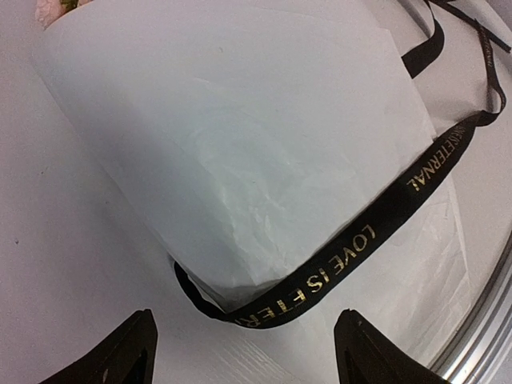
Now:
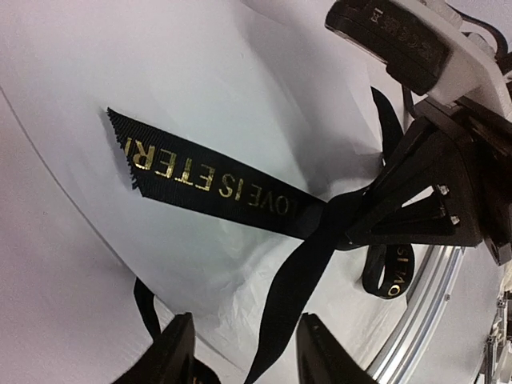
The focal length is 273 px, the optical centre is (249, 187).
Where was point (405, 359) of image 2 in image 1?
[477, 370]
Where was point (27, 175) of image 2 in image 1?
[95, 176]
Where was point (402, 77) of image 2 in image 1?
moved
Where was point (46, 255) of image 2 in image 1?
[107, 238]
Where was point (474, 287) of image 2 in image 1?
out of view
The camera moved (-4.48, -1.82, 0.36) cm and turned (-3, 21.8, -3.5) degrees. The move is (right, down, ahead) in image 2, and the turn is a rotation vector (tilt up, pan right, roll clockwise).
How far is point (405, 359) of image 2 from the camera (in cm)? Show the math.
Same point in image 1: (477, 370)
Lens distortion: too large to triangulate
Estimated depth ≈ 24.5 cm
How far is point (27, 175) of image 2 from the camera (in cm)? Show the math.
Same point in image 1: (95, 176)
Lens distortion: too large to triangulate
Estimated depth ≈ 12.1 cm
